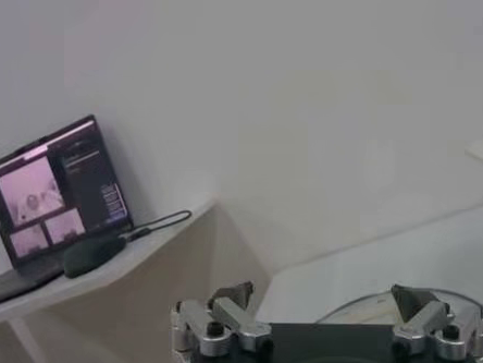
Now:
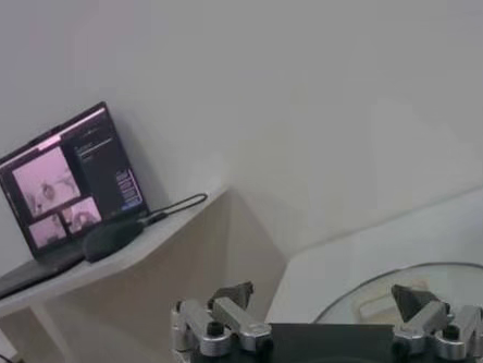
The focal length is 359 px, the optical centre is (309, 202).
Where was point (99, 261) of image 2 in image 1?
[80, 276]
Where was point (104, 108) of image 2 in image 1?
[93, 121]
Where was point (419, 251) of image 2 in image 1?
[399, 274]
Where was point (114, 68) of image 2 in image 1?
[105, 81]
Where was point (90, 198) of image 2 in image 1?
[75, 210]
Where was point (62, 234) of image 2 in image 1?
[44, 245]
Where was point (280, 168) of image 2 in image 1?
[266, 186]
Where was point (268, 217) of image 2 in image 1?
[253, 234]
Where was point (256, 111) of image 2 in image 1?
[244, 130]
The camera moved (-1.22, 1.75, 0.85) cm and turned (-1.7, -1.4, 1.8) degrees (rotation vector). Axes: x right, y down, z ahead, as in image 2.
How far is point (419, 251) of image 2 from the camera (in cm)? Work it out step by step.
Same point in image 1: (399, 274)
Lens distortion: small
Corrected for the turn = (399, 274) rotated by (1.7, 1.4, -1.8) degrees = (410, 260)
Shift in x = 410 - 419 = -9 px, too small to triangulate
Estimated depth ≈ 57.2 cm
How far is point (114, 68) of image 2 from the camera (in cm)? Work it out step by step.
Same point in image 1: (105, 81)
Lens distortion: small
Corrected for the turn = (105, 81) rotated by (1.7, 1.4, -1.8) degrees = (111, 77)
Shift in y = 77 - 68 = 9 px, too small to triangulate
Estimated depth ≈ 72.8 cm
